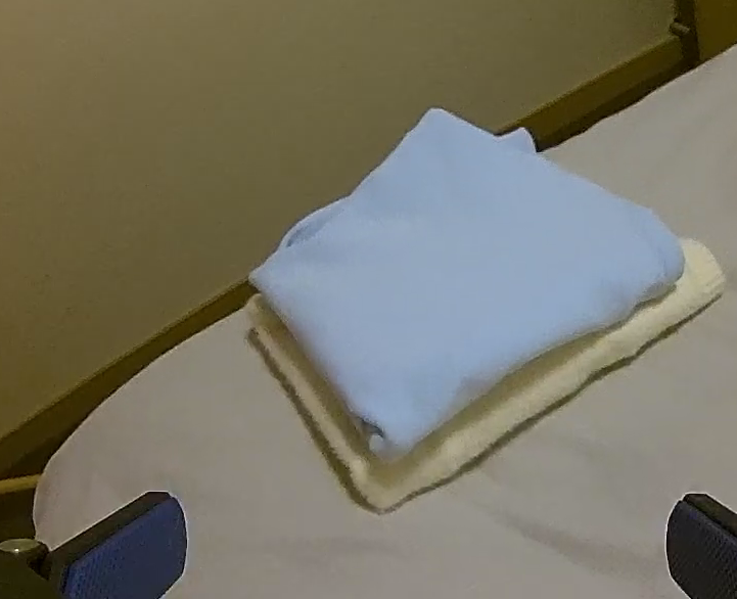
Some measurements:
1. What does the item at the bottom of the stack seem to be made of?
It seems to be made of a soft, fluffy fabric, like towelling or fleece.
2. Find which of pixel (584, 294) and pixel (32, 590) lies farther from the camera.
pixel (584, 294)
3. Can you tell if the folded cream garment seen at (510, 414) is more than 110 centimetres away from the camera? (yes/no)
no
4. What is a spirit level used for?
It is used to check whether a surface is perfectly horizontal or vertical.
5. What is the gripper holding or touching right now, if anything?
Nothing; its jaws are open.
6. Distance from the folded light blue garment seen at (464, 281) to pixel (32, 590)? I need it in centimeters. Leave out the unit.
46.4
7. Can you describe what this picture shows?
A folded light blue cloth item lies on a folded cream one on a pale sheet-like surface beside a plain wall, with a gripper's open jaws at the bottom edge.
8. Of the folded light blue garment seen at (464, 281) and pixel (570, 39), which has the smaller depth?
folded light blue garment seen at (464, 281)
